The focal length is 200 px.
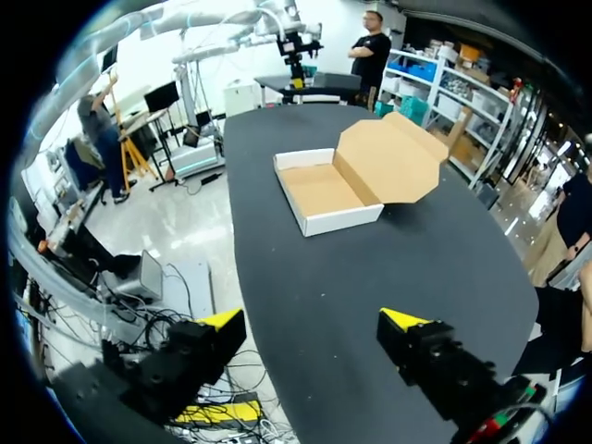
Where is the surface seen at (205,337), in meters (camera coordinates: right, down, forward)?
(-0.043, 0.042, 0.065)

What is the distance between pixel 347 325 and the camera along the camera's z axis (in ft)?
0.760

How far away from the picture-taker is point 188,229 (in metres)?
1.241

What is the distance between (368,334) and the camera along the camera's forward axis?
22.4 centimetres

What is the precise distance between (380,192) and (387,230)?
2.73 inches

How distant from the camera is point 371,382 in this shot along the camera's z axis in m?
0.184

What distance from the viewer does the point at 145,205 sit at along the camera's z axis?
137.6 cm

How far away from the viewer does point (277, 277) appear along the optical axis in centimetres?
26.8

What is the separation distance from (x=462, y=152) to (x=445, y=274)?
8.931ft

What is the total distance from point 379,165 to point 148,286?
1105mm

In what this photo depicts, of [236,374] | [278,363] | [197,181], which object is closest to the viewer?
[278,363]

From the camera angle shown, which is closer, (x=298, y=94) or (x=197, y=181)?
(x=298, y=94)

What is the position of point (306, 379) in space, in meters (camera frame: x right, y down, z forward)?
(-0.003, 0.170, 0.187)

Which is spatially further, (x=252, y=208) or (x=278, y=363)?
(x=252, y=208)

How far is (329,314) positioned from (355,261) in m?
0.093

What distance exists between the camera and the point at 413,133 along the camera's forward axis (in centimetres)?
31.9

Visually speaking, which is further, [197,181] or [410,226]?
[197,181]

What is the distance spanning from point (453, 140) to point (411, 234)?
95.18 inches

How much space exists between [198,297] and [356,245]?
0.911m

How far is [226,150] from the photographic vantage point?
0.483m

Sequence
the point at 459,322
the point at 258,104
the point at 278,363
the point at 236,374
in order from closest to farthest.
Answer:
1. the point at 278,363
2. the point at 459,322
3. the point at 236,374
4. the point at 258,104

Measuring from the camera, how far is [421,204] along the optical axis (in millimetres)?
386

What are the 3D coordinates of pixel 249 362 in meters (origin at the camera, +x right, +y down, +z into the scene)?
(-0.284, 0.593, 0.753)
